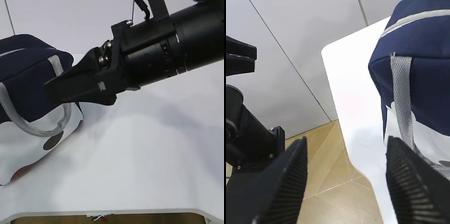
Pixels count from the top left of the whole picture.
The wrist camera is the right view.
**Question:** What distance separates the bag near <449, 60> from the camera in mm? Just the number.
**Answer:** 198

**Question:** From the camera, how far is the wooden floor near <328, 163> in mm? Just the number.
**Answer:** 1402

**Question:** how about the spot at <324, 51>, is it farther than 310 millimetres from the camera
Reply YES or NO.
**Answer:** YES.

